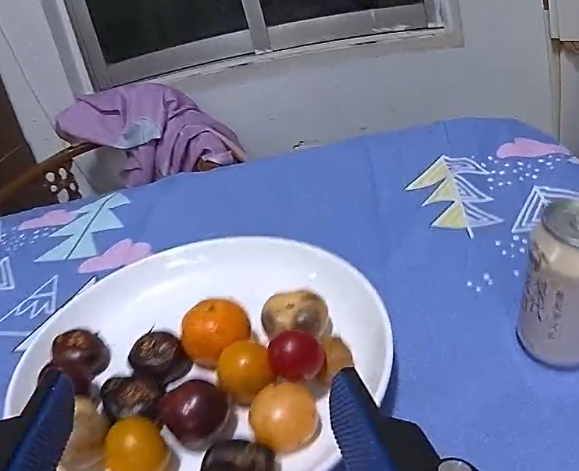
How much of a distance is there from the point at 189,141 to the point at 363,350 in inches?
32.19

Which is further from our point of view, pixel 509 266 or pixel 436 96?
pixel 436 96

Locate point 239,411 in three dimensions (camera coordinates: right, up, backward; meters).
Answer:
(-0.028, -0.106, -0.277)

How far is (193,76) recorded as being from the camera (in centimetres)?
133.9

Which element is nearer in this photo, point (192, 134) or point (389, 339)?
point (389, 339)

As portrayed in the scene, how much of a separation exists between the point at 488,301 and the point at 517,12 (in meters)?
1.21

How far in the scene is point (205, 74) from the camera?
4.370 feet

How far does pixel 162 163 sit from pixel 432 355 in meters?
0.90

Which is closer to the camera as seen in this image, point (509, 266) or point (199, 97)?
point (509, 266)

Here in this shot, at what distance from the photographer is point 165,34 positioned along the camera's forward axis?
1.39 metres

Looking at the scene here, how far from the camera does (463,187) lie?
45.4 cm

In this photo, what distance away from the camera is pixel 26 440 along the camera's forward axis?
0.08 metres

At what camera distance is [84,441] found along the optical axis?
232 mm

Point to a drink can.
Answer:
[568, 295]

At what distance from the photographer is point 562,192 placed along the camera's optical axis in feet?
1.36

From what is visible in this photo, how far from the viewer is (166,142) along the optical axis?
1058 mm

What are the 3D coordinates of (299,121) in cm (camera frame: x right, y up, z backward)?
(3.5, 33.0, -138.4)

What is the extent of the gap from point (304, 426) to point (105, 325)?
197mm
